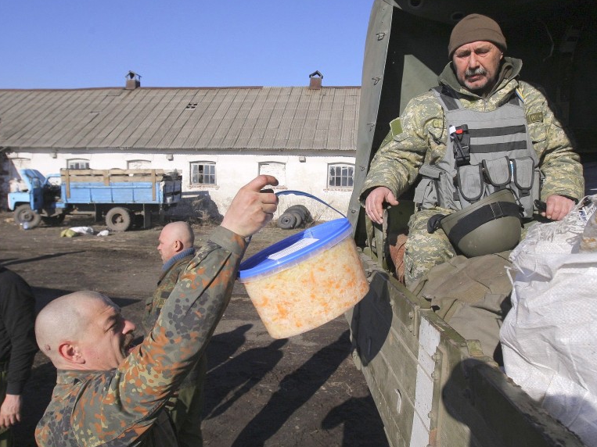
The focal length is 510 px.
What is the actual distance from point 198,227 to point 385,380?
1556cm

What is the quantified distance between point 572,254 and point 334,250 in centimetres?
73

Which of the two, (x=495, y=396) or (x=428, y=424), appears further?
(x=428, y=424)

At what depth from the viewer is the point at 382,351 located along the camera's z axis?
2309mm

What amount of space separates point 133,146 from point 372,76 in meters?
17.9

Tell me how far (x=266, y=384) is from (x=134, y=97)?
71.0 ft

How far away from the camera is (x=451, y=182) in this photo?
257 cm

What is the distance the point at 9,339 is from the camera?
2967 mm

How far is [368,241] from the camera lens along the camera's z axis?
131 inches

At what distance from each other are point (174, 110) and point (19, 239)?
9.92 meters

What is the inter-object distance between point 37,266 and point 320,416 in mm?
8129

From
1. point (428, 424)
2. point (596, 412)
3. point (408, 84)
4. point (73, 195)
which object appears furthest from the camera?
point (73, 195)

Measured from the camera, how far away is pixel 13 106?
77.6ft

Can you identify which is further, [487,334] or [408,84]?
[408,84]

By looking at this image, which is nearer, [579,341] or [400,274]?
[579,341]

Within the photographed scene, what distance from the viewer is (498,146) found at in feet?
8.23

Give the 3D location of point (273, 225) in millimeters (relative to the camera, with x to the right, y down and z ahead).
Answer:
(-838, 66, 17180)

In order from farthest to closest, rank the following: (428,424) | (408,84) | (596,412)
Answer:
(408,84) > (428,424) > (596,412)

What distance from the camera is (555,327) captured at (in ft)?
3.74

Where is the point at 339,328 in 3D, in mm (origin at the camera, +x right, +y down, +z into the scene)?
(523, 1353, 6586)

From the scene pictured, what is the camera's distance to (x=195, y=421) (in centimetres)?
318

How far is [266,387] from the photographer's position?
4.72m

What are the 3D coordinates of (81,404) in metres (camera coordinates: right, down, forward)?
(-0.58, 0.49, 1.38)
